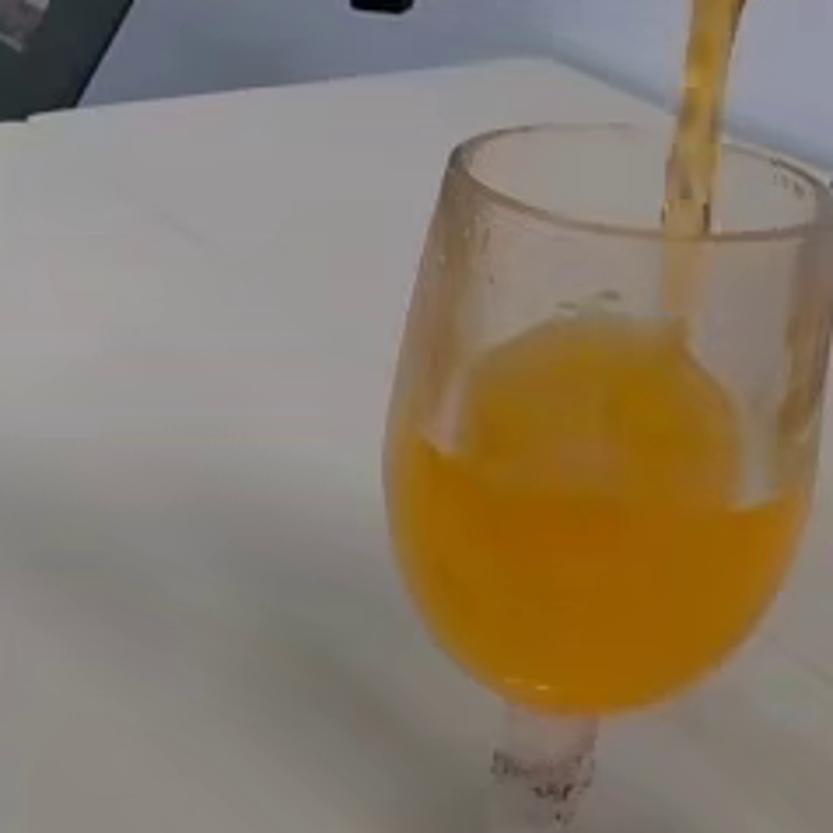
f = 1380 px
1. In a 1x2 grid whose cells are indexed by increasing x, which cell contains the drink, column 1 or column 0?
column 1
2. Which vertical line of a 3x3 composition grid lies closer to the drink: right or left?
right
